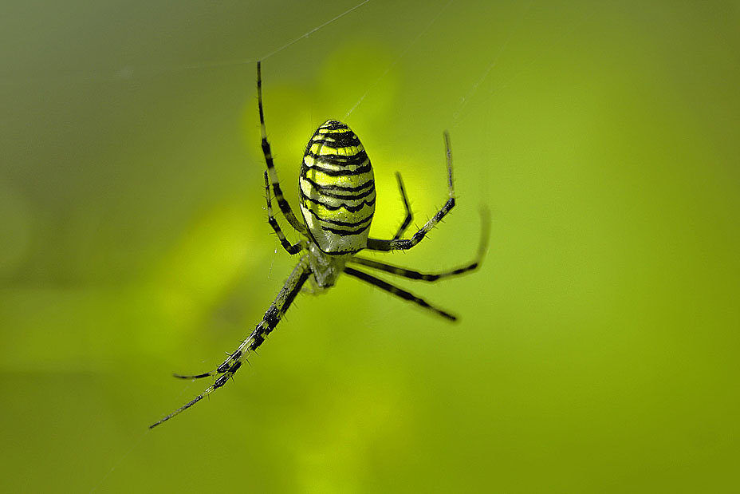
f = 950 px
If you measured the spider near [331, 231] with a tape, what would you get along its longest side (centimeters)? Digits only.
3.4
